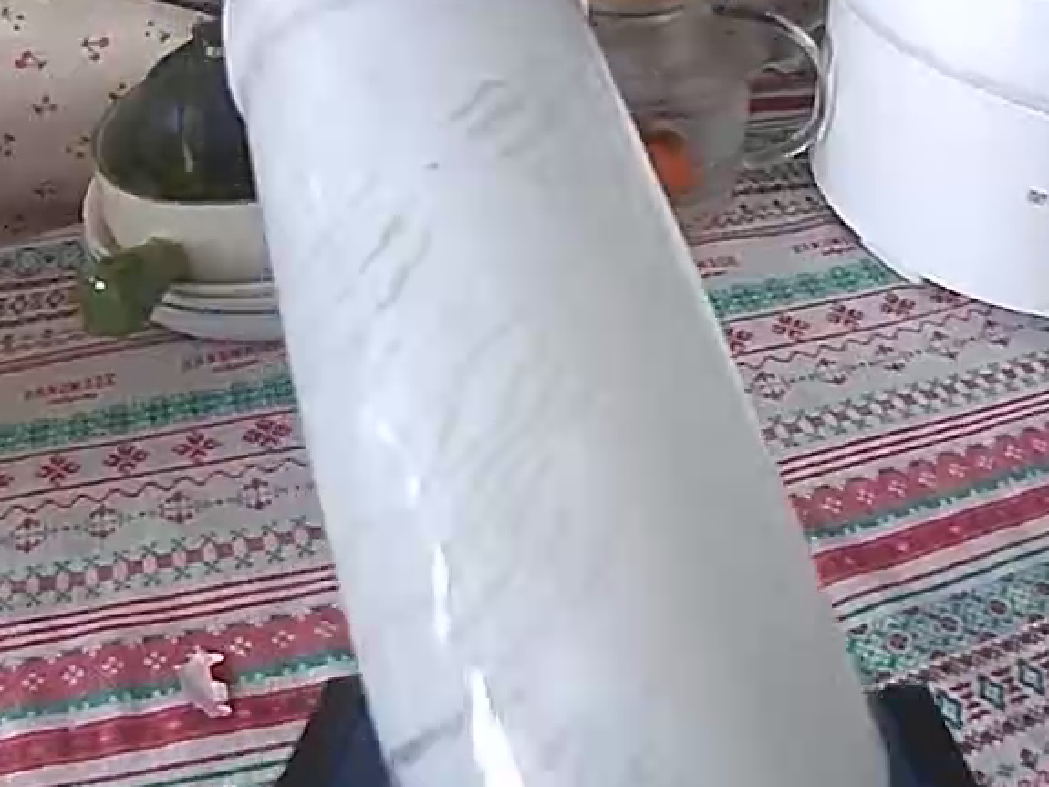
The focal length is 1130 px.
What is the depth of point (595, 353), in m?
0.118
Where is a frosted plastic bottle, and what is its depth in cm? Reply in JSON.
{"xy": [626, 718], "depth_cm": 10.2}
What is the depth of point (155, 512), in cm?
38.6
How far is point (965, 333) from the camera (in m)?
0.500
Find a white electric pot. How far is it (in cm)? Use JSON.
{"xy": [1031, 35], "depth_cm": 40.4}
